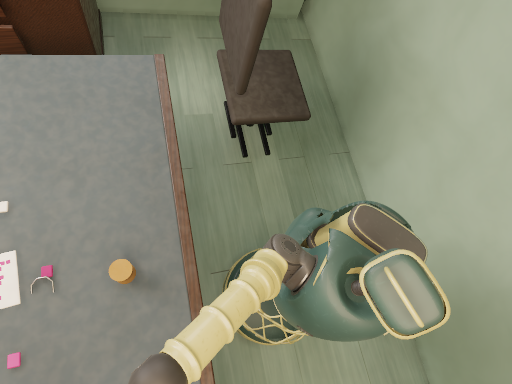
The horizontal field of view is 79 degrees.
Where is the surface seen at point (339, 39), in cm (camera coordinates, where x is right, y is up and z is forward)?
(68.2, 124.6, 255.5)

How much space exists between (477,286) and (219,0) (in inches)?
110.27

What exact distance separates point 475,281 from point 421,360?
805mm

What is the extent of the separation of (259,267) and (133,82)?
118.5 centimetres

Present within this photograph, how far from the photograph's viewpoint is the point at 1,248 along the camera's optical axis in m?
1.173

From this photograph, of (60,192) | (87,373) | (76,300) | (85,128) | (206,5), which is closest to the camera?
(87,373)

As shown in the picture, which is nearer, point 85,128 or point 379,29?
point 85,128

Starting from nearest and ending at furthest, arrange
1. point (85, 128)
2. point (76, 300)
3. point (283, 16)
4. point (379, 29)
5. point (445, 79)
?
point (76, 300)
point (85, 128)
point (445, 79)
point (379, 29)
point (283, 16)

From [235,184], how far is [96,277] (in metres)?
1.221

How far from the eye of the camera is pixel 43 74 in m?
1.460

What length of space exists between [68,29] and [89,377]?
1.849 meters

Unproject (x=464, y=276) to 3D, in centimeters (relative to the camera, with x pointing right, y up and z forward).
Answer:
(115.3, -46.7, 173.0)

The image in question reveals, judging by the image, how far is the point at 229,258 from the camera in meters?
2.072

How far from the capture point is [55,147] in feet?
4.438

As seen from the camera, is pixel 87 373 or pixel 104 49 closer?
pixel 87 373

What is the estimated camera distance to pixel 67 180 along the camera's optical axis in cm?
131.5

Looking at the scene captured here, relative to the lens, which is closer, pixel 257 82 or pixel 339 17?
pixel 257 82

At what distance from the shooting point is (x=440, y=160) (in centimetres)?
178.4

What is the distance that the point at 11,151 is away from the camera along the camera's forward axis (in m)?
1.305

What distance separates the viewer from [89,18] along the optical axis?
77.30 inches

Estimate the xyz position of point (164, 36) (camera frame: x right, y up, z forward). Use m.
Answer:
(-0.761, 1.293, 2.600)

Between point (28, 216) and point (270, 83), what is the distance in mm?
1468

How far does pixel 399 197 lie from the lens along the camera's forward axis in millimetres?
2130
